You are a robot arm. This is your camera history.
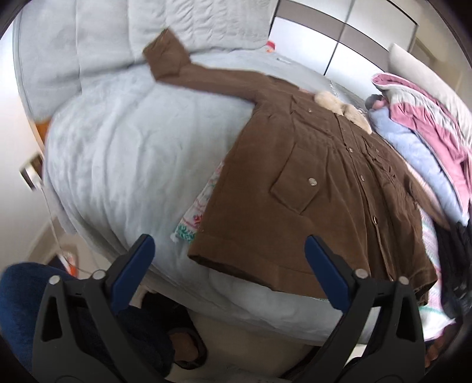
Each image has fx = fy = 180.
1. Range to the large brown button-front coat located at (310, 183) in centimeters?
23.5 cm
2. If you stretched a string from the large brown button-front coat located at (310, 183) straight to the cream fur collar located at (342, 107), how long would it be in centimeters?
47.7 cm
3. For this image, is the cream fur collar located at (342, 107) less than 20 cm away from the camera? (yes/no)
no
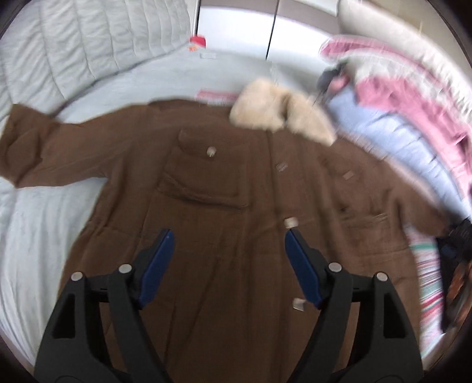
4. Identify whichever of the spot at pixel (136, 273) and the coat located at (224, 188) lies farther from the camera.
the coat located at (224, 188)
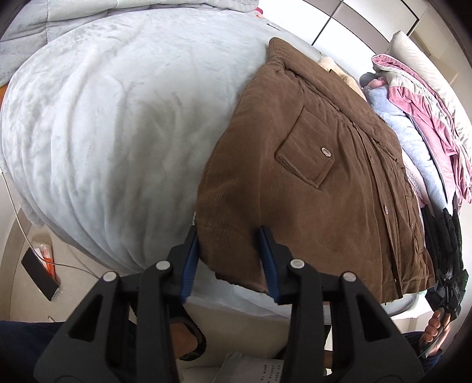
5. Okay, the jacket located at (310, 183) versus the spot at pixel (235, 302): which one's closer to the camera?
the spot at pixel (235, 302)
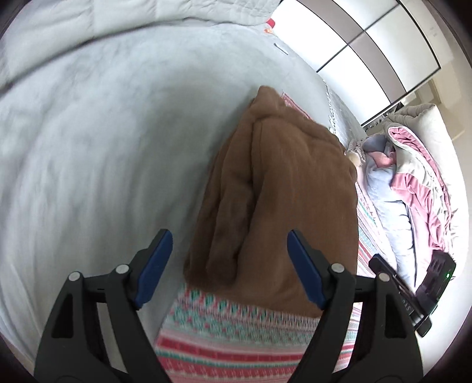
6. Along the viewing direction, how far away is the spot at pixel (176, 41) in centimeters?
28.3 cm
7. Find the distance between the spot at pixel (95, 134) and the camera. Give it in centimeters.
15.5 cm
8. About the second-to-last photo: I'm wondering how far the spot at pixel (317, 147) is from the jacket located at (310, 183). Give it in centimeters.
6.2 cm
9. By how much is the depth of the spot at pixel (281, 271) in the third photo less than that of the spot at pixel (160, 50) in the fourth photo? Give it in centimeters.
17.5 cm
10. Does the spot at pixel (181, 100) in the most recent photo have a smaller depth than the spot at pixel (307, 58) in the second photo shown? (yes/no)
yes
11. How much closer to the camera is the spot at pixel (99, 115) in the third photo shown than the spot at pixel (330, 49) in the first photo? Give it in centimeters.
124.7 cm
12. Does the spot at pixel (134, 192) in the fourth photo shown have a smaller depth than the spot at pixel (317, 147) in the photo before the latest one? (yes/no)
yes
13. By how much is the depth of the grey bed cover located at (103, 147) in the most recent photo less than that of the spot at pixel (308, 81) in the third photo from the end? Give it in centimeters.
79.5 cm
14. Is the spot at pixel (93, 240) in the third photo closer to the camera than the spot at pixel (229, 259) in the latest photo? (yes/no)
yes
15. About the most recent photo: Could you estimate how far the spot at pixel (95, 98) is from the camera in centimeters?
16.0 cm
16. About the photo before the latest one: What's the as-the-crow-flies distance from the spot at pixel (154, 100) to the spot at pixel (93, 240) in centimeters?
14.4 cm
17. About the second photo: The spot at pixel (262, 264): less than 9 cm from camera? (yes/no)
no
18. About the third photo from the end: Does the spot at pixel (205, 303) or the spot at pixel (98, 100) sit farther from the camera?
the spot at pixel (98, 100)
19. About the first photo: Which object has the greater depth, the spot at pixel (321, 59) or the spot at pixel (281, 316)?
the spot at pixel (321, 59)
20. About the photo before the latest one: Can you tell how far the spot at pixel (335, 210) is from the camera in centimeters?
16.1 cm
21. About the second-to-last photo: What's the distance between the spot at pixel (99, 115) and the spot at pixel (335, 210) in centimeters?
24.7 cm
